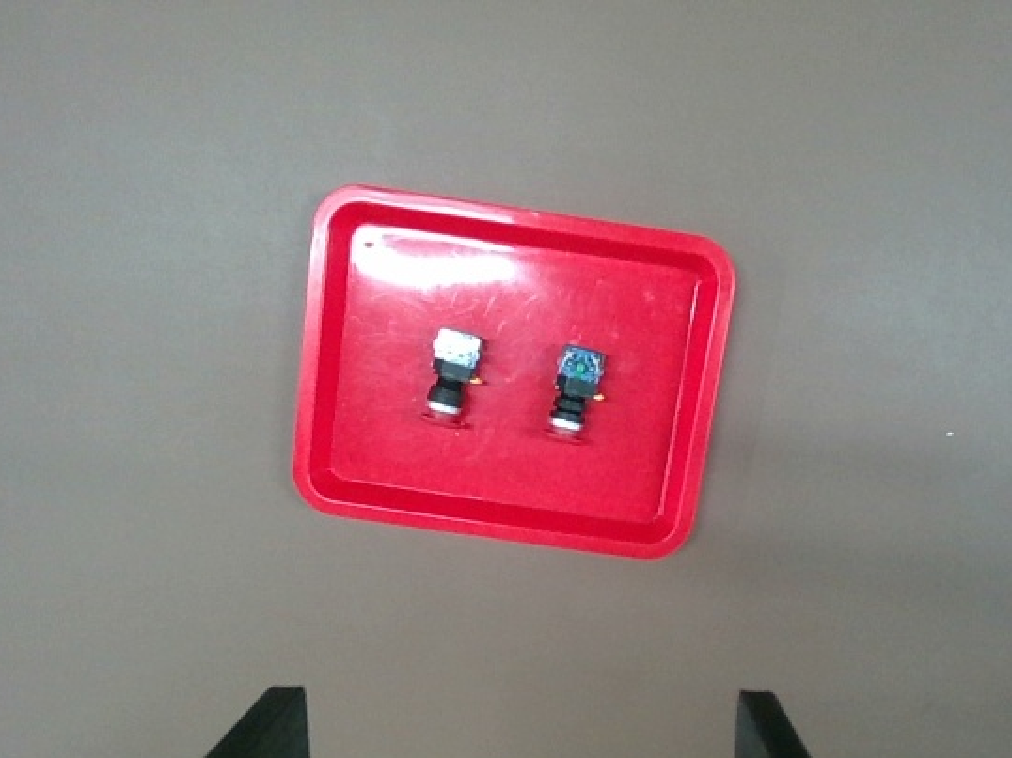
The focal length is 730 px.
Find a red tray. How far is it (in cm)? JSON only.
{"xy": [405, 264], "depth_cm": 59.3}
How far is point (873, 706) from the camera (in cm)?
66.9
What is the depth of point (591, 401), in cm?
61.6
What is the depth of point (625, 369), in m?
0.61
